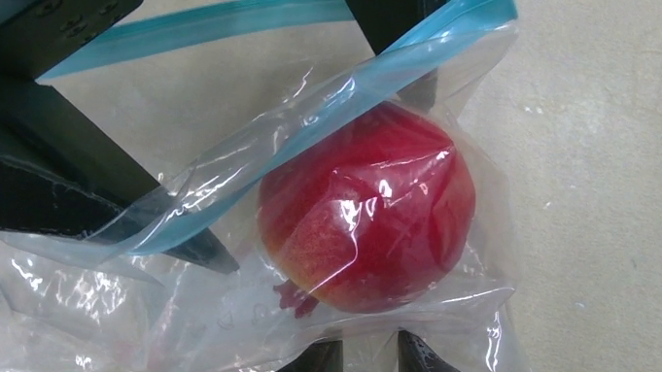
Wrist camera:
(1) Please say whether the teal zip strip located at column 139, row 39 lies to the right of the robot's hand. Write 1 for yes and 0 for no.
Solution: 0
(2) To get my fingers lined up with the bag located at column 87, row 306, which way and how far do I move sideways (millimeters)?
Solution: left 128 millimetres
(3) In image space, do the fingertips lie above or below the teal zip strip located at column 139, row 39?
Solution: below
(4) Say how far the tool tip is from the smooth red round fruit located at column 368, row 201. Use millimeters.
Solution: 54 millimetres
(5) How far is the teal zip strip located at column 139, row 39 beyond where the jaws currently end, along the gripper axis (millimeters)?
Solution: 133 millimetres
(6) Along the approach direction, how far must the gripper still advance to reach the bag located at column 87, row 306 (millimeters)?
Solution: 35 millimetres
